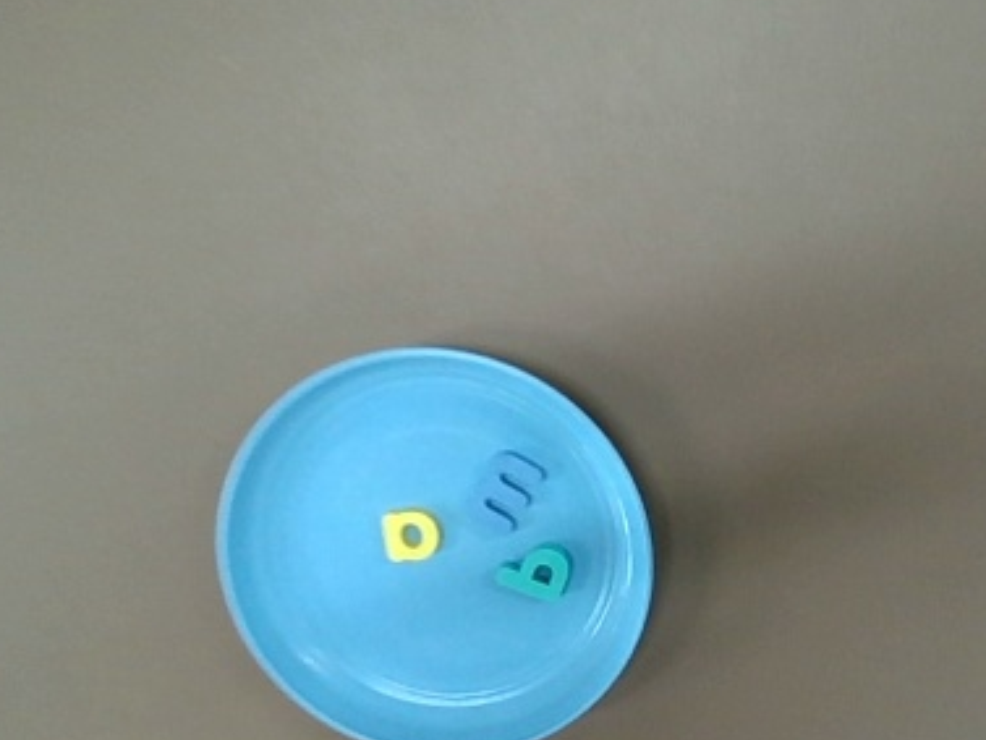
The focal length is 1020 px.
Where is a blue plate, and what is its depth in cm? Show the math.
Pixel: (435, 553)
Opposite edges: (218, 553), (649, 553)
Span in the image = 649 - 218 = 431 px
True span: about 19.7 cm
Distance from the camera = focal length * true span / span in the image = 1020 * 19.7 / 431 = 46.6 cm
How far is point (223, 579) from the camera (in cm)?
46.5
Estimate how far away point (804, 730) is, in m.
0.50
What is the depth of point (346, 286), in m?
0.45
